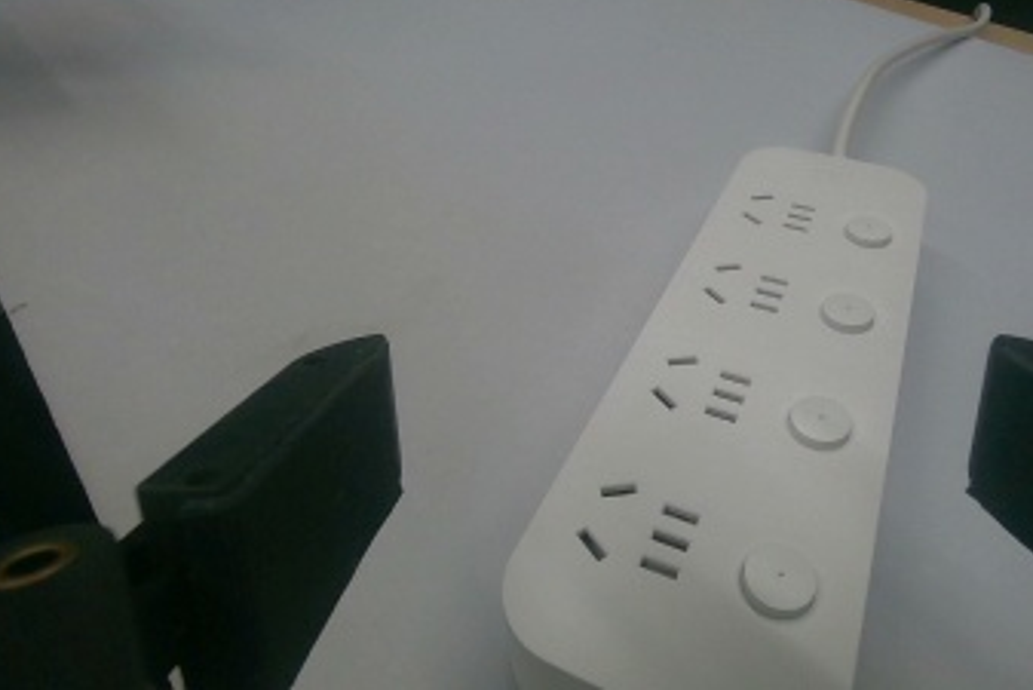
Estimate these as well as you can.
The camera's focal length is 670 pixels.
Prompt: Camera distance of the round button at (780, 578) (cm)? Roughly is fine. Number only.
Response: 13

